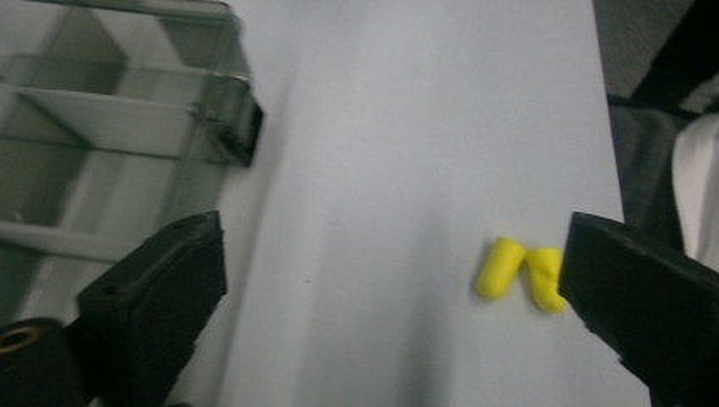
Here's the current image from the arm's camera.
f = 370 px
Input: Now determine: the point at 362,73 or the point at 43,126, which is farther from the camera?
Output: the point at 362,73
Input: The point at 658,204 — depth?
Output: 23.5 cm
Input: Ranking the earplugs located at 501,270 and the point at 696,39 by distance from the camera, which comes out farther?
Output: the point at 696,39
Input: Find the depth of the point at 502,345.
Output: 14.3 cm
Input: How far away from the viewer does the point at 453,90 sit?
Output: 18.3 cm
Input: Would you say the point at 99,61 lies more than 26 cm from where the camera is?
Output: nope
